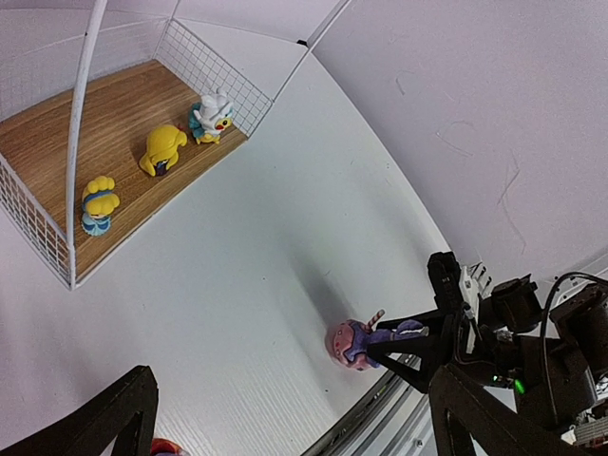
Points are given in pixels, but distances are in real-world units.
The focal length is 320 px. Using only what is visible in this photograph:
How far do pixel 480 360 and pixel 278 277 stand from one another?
0.750ft

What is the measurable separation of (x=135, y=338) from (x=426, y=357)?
0.848 feet

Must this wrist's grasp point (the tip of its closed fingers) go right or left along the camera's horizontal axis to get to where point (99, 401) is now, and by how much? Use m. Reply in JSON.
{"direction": "left", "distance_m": 0.052}

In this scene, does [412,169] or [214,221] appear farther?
[412,169]

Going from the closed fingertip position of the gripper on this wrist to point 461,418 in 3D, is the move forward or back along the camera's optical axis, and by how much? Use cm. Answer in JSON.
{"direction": "back", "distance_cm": 2.1}

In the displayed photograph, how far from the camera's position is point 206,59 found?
1.598ft

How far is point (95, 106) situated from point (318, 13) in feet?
2.247

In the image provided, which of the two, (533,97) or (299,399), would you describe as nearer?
(299,399)

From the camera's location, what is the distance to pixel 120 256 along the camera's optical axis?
0.856ft

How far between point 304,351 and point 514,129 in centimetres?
59.8

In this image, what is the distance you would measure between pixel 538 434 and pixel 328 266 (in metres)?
0.360

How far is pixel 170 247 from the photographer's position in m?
0.296

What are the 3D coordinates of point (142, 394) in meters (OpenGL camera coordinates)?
(-0.047, -0.053, -0.083)

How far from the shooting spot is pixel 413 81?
0.673 m

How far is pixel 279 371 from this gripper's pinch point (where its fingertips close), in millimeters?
221

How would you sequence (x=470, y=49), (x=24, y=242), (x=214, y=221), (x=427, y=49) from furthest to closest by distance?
(x=427, y=49)
(x=470, y=49)
(x=214, y=221)
(x=24, y=242)

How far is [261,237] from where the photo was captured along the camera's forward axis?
0.369m

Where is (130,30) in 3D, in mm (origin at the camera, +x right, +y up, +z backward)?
(-272, 317, -423)

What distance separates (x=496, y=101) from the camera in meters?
0.559

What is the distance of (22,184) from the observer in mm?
161

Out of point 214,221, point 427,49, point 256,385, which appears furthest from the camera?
point 427,49

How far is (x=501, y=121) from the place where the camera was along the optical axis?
0.563 metres

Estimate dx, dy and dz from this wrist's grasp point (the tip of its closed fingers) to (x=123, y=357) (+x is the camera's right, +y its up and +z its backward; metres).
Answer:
(-0.137, -0.055, -0.126)

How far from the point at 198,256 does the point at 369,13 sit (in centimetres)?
74.8

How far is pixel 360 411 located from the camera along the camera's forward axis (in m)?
0.314

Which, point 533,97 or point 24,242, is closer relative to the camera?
point 24,242

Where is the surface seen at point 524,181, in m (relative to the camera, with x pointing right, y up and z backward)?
(0.480, 0.085, -0.556)
